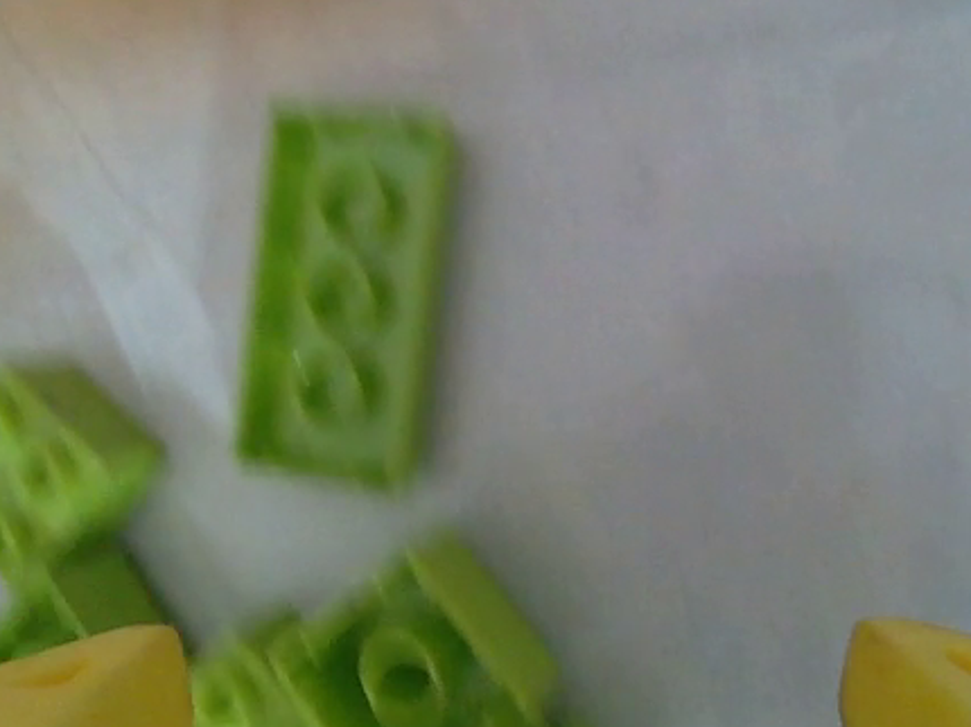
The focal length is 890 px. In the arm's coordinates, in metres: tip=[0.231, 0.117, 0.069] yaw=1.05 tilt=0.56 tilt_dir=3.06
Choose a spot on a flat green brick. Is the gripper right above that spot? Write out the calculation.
Flat green brick: pixel (346, 292)
Where the gripper would land: (602, 555)
Offset right in the picture ≈ -0.041 m
Offset up in the picture ≈ 0.046 m
Picture right, in the arm's axes = (cos(yaw), sin(yaw)) = (cos(1.05), sin(1.05)) = (0.498, 0.867)
Picture up, in the arm's axes = (-sin(yaw), cos(yaw)) = (-0.867, 0.498)
Move = offset right × picture right + offset up × picture up = -0.041 × (0.498, 0.867) + 0.046 × (-0.867, 0.498) = (-0.060, -0.013) m
Goal = tip + move = (0.231, 0.117) + (-0.060, -0.013) = (0.171, 0.104) m
Length of the move = √((-0.060)² + (-0.013)²) = 0.061 m
Lined up (within 0.02 m)? 0.061 ≥ 0.02, so no
